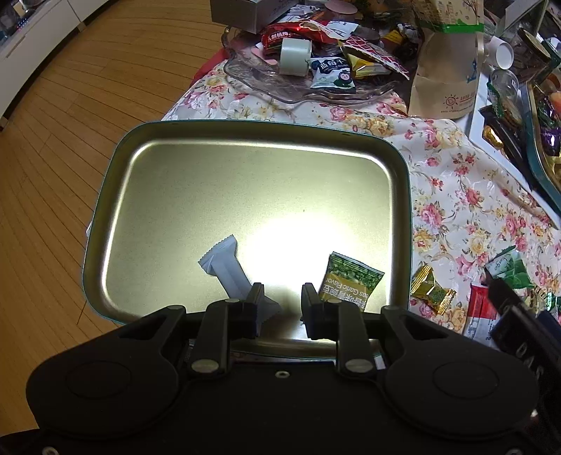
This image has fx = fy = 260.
Guess how far pixel column 464, row 267 is from the lens.
Answer: 242 mm
Guess how far pixel column 395, row 106 is from the lens.
Answer: 275 mm
Say which is nearer to the lens: pixel column 100, row 211 or pixel column 181, row 136.
Answer: pixel column 100, row 211
How far does pixel column 122, row 344 lie from the point of view of this shot?
Answer: 61 mm
Could you check if pixel column 297, row 86 is closer to the camera than 200 mm? Yes or no?
Answer: no
Pixel column 339, row 278 is how far from the camera?
Answer: 230 mm
How far apart are pixel column 181, row 136 and pixel column 395, row 106 in real space, point to point?
Answer: 258 mm
